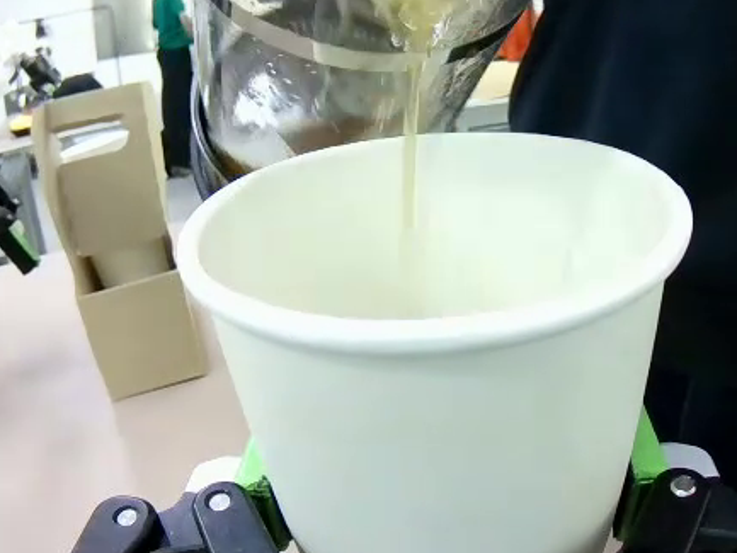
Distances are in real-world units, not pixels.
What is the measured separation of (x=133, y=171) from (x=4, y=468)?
0.26 m

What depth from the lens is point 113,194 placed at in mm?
490

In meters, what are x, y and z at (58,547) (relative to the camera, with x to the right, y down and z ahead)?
(-0.186, 0.161, 0.314)

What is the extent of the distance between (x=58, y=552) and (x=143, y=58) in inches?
244.98

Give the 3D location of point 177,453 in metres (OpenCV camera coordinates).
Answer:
(-0.129, 0.119, 0.394)

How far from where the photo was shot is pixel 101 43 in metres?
5.45

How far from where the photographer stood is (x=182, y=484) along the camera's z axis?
1.199 feet

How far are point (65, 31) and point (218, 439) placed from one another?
6.13 m

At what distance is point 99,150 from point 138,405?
207mm

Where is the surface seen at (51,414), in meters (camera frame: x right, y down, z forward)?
(-0.251, 0.110, 0.440)

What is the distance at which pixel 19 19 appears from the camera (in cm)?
494.7

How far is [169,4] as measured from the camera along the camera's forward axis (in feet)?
13.42

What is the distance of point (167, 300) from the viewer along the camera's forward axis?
17.69 inches

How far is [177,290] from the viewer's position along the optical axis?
1.478 feet

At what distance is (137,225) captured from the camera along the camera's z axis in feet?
1.68

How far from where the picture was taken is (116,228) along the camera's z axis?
50.3cm

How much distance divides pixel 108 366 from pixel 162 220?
14.3cm
